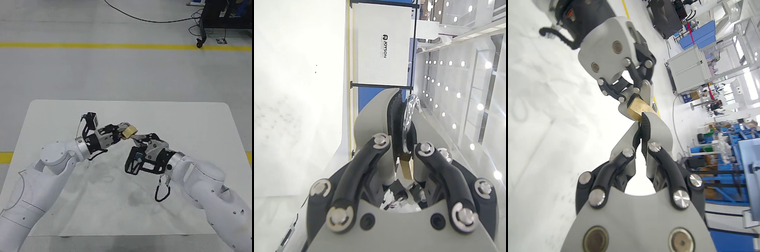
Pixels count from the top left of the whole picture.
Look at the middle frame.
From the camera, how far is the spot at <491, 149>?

839.4 centimeters

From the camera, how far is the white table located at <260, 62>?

24.1 centimeters

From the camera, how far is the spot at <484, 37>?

827.2 centimeters

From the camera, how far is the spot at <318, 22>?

37.9 centimeters

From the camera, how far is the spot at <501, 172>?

788.8 centimeters

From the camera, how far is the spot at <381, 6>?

271.6 centimeters

